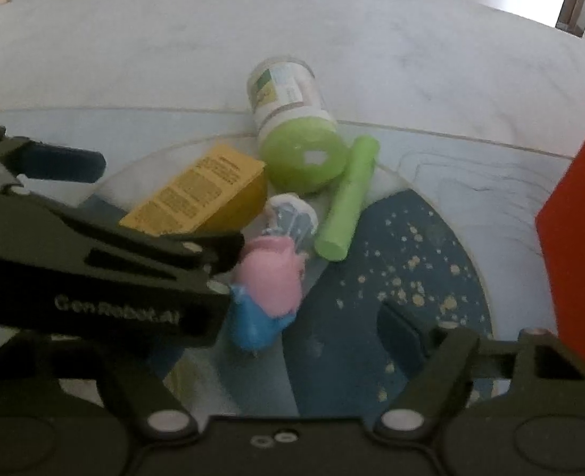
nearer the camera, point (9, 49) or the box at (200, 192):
the box at (200, 192)
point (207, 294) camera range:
10.5 centimeters
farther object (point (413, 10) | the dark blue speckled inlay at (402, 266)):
point (413, 10)
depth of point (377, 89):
28.1 centimeters
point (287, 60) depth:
22.6 centimeters
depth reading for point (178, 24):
34.5 centimeters
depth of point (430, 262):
19.6 centimeters
